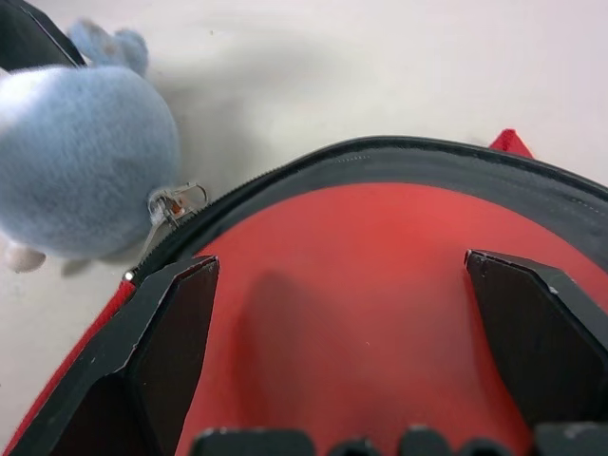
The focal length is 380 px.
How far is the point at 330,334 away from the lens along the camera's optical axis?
9.6cm

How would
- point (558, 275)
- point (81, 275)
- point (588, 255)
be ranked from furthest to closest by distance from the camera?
point (81, 275)
point (588, 255)
point (558, 275)

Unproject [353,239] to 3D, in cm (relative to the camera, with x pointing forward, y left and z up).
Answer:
(11.4, -1.7, -0.4)

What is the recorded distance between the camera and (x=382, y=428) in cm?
8.3

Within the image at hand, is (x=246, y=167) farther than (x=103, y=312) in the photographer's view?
Yes

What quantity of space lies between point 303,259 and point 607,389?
0.073 metres

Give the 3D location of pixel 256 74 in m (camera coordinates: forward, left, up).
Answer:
(0.224, 0.025, 0.092)

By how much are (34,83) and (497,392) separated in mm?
156

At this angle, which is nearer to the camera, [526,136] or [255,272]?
[255,272]

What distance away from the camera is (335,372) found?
91mm

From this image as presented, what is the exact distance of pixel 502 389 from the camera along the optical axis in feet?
0.279

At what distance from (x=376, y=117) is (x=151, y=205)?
0.109 meters

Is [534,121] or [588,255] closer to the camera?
[588,255]

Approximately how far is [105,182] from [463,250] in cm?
11.6

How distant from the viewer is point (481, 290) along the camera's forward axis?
96 millimetres

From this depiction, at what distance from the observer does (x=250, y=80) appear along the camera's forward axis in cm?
22.1

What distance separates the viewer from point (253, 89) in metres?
0.215

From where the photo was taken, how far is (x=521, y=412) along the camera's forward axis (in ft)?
0.258

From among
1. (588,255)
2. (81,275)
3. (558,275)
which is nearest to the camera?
(558,275)

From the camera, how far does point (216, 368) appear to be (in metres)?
0.096

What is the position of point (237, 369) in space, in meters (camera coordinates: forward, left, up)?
(0.095, 0.015, -0.036)

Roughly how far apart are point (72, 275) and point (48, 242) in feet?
0.110

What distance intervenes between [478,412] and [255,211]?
0.282 ft
